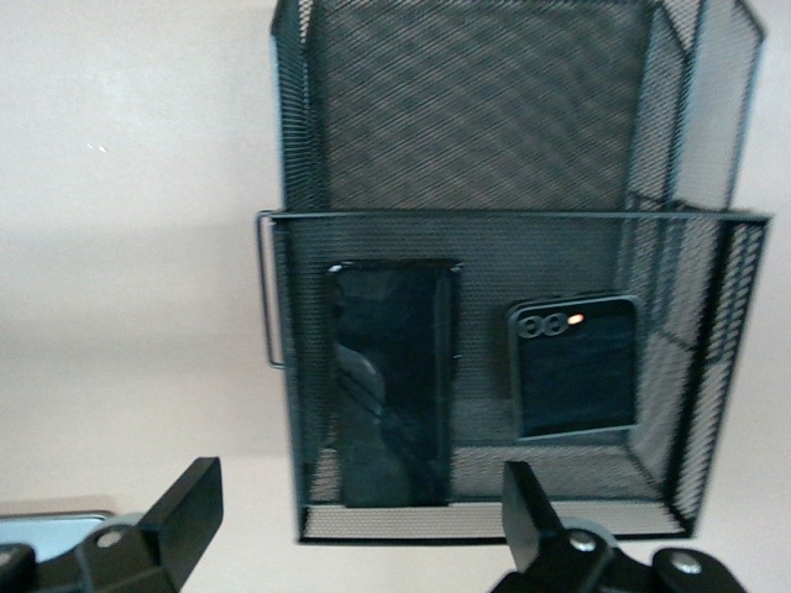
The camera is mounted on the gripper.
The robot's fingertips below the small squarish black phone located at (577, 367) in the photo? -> Yes.
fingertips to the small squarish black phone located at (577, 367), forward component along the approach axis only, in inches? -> 4.1 in.
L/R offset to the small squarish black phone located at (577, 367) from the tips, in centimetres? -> Right by 11.2 cm.
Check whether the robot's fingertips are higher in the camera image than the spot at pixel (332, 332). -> No.
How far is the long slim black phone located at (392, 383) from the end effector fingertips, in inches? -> 4.4 in.
